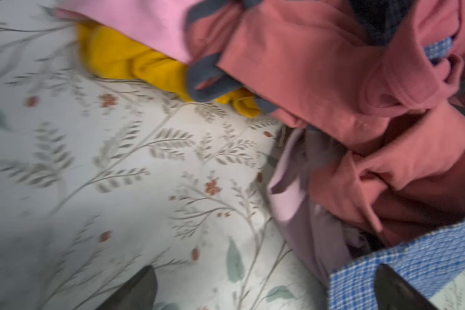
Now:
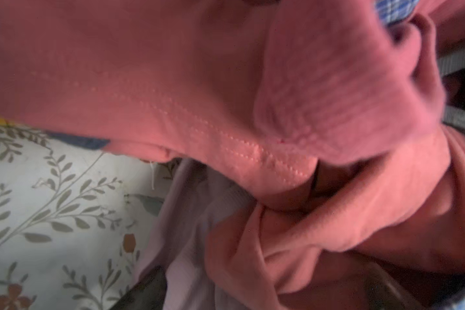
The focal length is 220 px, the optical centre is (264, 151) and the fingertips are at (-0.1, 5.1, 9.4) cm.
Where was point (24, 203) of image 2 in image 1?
[216, 144]
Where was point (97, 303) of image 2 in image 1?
[246, 202]
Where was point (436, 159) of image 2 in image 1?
[461, 131]
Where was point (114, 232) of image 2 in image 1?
[252, 169]
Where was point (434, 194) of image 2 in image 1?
out of view
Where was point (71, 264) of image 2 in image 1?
[235, 179]
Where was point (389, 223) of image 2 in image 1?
[430, 170]
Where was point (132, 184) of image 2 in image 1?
[261, 146]
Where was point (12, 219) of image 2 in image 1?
[212, 150]
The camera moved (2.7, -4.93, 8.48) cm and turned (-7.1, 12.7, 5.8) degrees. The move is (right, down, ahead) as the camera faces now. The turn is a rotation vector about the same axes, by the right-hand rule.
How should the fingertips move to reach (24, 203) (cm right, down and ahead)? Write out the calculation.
In image 1: (216, 144)
Lens distortion: small
With the camera's turn undone = (216, 144) rotated by (7.1, -12.7, -5.8) degrees = (159, 123)
Parallax in x = 159 - 24 = 135 px
Pixels from centre = 159 - 264 = -105 px
Depth = (focal length × move right - pixels from centre × move ahead) / parallax = (220 × 2.7 - (-105) × 8.48) / 135 = (594 - (-890.4)) / 135 = 1484.4 / 135 = 11.0 cm
Right of the camera ≈ -12.1 cm
Down from the camera ≈ 2.4 cm
From the fingertips = (right, down, depth) - fingertips = (-12.1, 2.4, 11.0) - (-0.1, 5.1, 9.4) = (-12.0, -2.7, 1.6) cm
If I closed now, would that point be between the fingertips? no
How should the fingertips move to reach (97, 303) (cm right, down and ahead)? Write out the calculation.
In image 1: (246, 202)
Lens distortion: small
With the camera's turn undone = (246, 202) rotated by (7.1, -12.7, -5.8) degrees = (200, 179)
Parallax in y = 179 - 303 = -124 px
Pixels from centre = 179 - 151 = 28 px
Depth = (focal length × move down - pixels from centre × move ahead) / parallax = (220 × (-4.93) - 28 × 8.48) / (-124) = (-1084.6 - 237.44) / (-124) = -1322.04 / (-124) = 10.7 cm
Right of the camera ≈ -8.2 cm
Down from the camera ≈ 7.0 cm
From the fingertips = (right, down, depth) - fingertips = (-8.2, 7.0, 10.7) - (-0.1, 5.1, 9.4) = (-8.1, 1.9, 1.3) cm
If I closed now, would that point be between the fingertips? no
